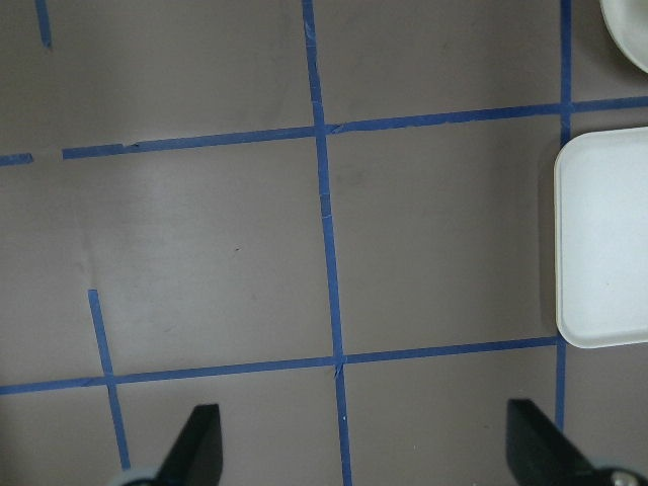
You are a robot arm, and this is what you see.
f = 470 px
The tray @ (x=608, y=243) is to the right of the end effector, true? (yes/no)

yes

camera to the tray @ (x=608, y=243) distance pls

Approximately 47.9 centimetres.

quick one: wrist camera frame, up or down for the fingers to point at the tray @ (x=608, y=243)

It has to go up to point at the tray @ (x=608, y=243).

